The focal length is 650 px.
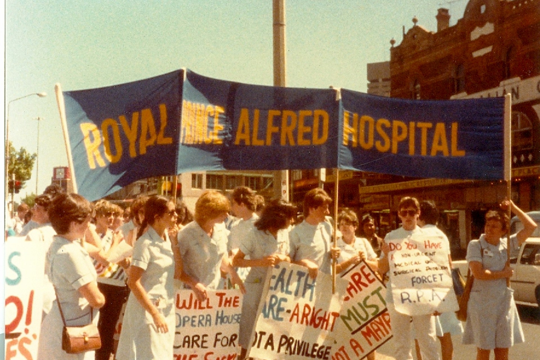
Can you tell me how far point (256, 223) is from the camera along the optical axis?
20.5ft

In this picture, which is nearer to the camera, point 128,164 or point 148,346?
point 148,346

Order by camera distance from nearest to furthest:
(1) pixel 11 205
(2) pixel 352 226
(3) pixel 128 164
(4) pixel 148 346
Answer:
(4) pixel 148 346 → (3) pixel 128 164 → (2) pixel 352 226 → (1) pixel 11 205

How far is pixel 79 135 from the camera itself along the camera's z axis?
5.70m

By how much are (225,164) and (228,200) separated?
1.95 feet

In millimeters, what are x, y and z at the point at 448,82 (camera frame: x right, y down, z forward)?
(8837, -4820, 32156)

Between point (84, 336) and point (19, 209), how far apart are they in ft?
34.3

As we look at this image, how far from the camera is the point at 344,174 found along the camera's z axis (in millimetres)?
36938

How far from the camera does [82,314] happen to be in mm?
4297

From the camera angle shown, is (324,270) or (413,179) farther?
(413,179)

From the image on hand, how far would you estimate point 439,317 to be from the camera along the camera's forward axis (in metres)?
7.09

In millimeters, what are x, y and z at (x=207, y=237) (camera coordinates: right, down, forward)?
(-542, 501, 5645)

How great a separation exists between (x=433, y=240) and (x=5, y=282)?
410 cm

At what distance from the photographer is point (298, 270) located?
628 centimetres

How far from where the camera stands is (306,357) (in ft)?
20.6

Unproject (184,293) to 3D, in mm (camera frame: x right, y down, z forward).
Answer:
(-776, 1028, 5875)

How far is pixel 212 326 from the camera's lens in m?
6.03

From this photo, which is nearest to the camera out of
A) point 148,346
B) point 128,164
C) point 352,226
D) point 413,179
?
point 148,346

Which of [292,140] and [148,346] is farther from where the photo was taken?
[292,140]

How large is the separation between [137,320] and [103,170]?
1536 millimetres

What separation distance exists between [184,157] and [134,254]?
1311mm

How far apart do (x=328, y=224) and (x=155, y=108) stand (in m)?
2.13

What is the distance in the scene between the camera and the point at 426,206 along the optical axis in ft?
22.3
